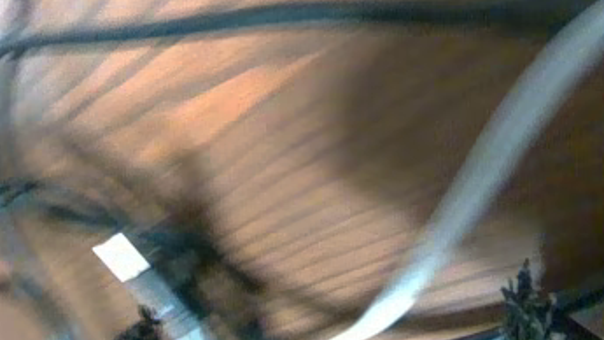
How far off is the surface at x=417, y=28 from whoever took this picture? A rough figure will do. 11 cm
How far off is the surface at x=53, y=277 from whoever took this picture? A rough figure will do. 26 cm
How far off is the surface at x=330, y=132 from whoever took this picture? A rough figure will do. 13 cm
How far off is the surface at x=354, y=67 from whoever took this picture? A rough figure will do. 12 cm
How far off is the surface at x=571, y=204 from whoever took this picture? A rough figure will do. 10 cm
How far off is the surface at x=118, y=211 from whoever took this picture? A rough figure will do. 21 cm
